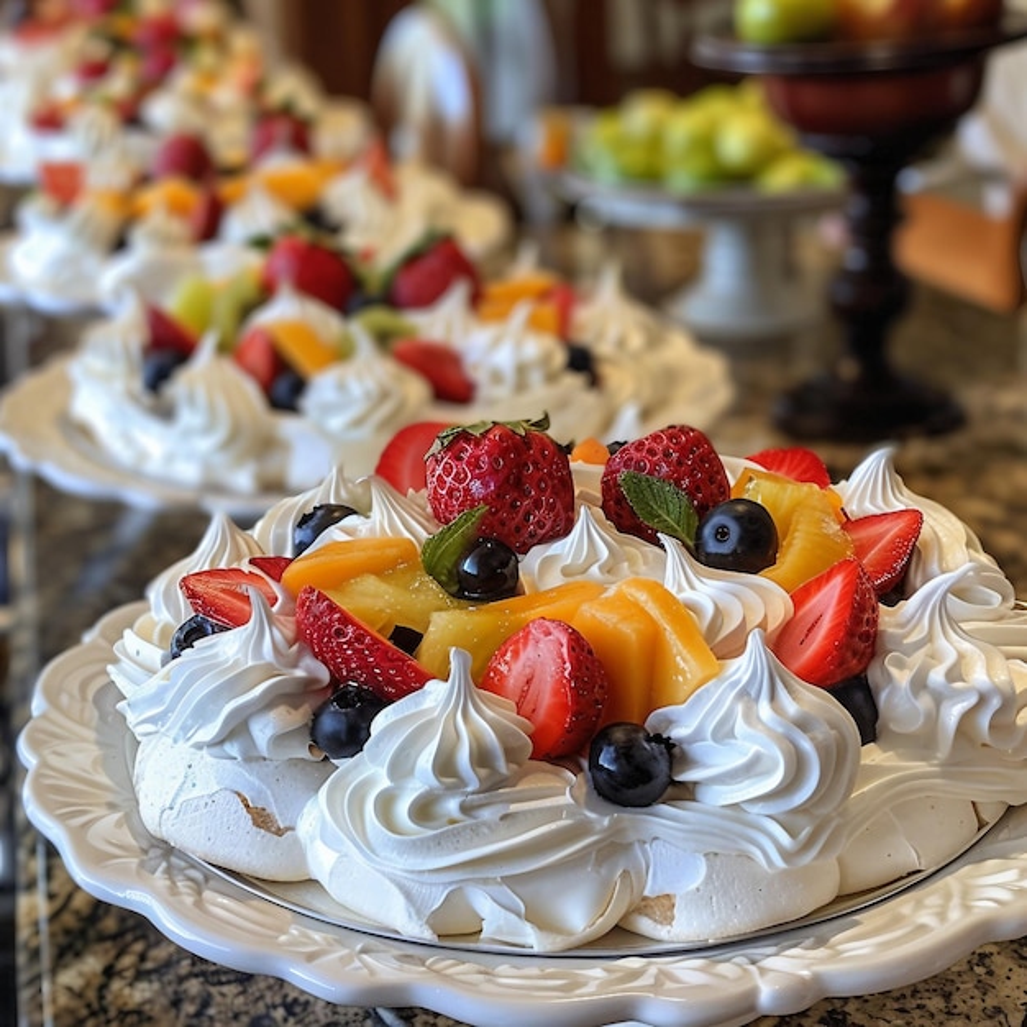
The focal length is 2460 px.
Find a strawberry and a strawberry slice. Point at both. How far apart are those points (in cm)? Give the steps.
Strawberry: pixel (504, 481), depth ≈ 59.7 cm
Strawberry slice: pixel (550, 684), depth ≈ 55.8 cm
Offset across the image ≈ 4.8 cm
Depth offset = 59.7 - 55.8 = 3.9 cm
Total distance = √(offset across the image² + depth offset²) = √(4.8² + 3.9²) = 6.2 cm
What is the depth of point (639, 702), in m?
0.566
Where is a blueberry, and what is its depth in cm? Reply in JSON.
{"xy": [630, 765], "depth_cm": 55.1}
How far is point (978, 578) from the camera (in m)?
0.600
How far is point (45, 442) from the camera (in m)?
0.811
